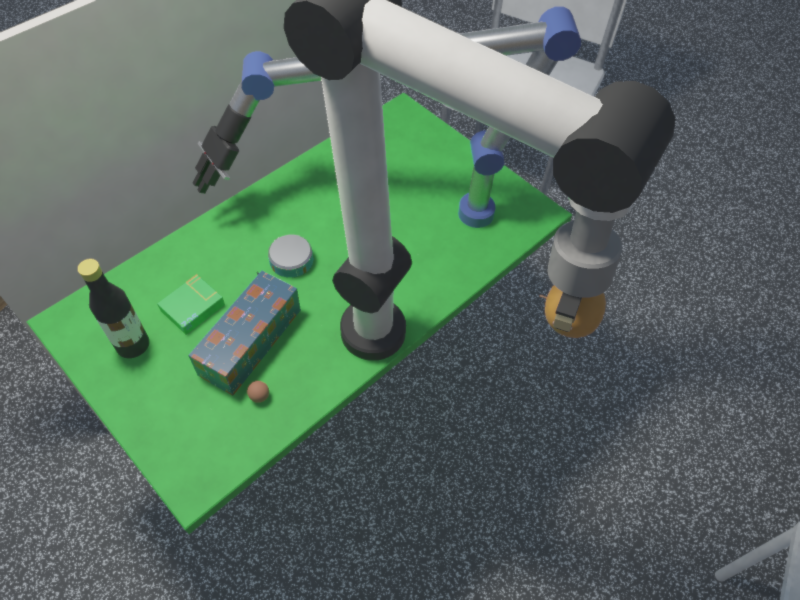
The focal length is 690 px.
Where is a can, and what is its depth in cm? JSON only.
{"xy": [290, 256], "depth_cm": 132.1}
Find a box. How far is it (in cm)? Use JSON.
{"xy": [245, 332], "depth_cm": 118.1}
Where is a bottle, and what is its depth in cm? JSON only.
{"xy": [114, 312], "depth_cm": 111.6}
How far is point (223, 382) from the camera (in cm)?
116.3
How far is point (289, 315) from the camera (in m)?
1.258
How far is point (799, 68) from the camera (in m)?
3.092
